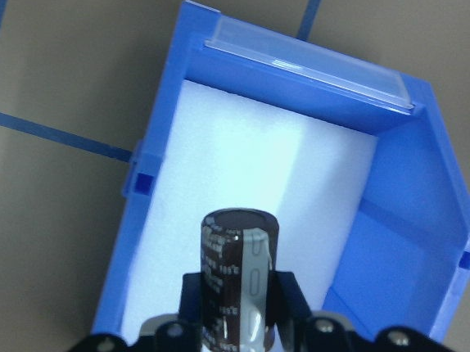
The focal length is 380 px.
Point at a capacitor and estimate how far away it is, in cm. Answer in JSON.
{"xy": [237, 236], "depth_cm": 13.2}
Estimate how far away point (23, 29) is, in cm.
29.4
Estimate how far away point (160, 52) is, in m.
0.310
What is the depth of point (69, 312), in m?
0.338
